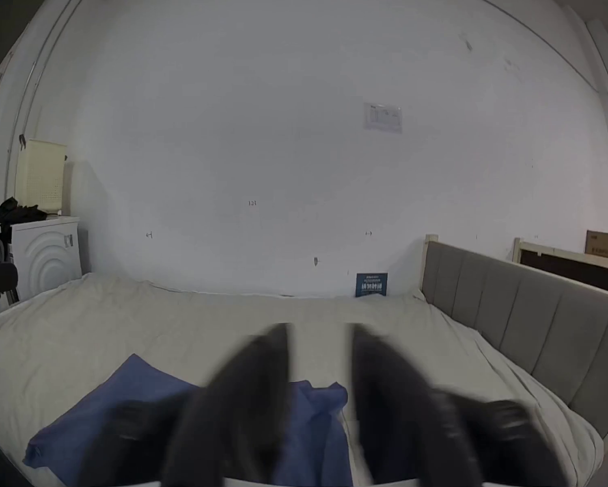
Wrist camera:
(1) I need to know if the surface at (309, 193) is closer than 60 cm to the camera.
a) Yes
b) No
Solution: b
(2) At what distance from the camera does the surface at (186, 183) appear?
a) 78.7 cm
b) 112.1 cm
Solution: b
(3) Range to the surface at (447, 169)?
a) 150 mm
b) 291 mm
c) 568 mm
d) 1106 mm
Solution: d
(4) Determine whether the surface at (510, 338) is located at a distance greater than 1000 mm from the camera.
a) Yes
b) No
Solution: b
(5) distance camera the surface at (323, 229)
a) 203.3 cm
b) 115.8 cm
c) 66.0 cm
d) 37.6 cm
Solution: b
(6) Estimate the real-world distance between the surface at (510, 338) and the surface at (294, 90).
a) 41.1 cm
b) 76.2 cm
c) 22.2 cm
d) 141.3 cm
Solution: d
